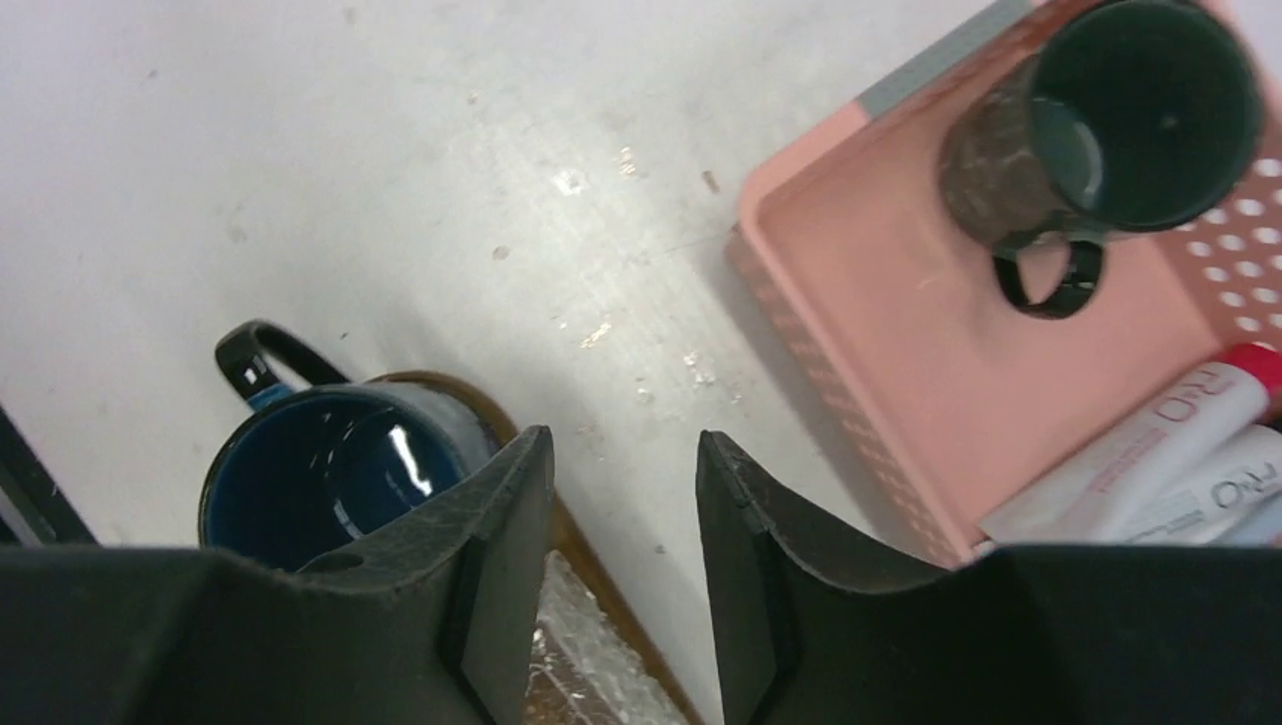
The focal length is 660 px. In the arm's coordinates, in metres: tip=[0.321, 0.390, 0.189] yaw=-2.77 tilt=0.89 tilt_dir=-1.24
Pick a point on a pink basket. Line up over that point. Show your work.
Pink basket: pixel (972, 388)
Going straight down, the gripper lands at: (609, 405)
Error right in the picture ~ 0.187 m
Error up in the picture ~ 0.008 m
Picture right, in the arm's axes = (cos(yaw), sin(yaw)) = (cos(-2.77), sin(-2.77)) = (-0.932, -0.363)
Picture up, in the arm's axes = (-sin(yaw), cos(yaw)) = (0.363, -0.932)
Move = error right * picture right + error up * picture up = 0.187 * (-0.932, -0.363) + 0.008 * (0.363, -0.932) = (-0.171, -0.075) m
Goal = tip + move = (0.321, 0.390) + (-0.171, -0.075) = (0.150, 0.315) m
Length of the move = sqrt((-0.171)**2 + (-0.075)**2) = 0.187 m
Lined up before moving (within 0.02 m)? 0.187 >= 0.02, so no
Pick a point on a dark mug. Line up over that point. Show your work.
Dark mug: pixel (1101, 147)
Going straight down, the gripper lands at: (609, 405)
Error right in the picture ~ 0.241 m
Error up in the picture ~ 0.127 m
Picture right, in the arm's axes = (cos(yaw), sin(yaw)) = (cos(-2.77), sin(-2.77)) = (-0.932, -0.363)
Picture up, in the arm's axes = (-sin(yaw), cos(yaw)) = (0.363, -0.932)
Move = error right * picture right + error up * picture up = 0.241 * (-0.932, -0.363) + 0.127 * (0.363, -0.932) = (-0.179, -0.206) m
Goal = tip + move = (0.321, 0.390) + (-0.179, -0.206) = (0.142, 0.184) m
Length of the move = sqrt((-0.179)**2 + (-0.206)**2) = 0.273 m
Lined up before moving (within 0.02 m)? 0.273 >= 0.02, so no
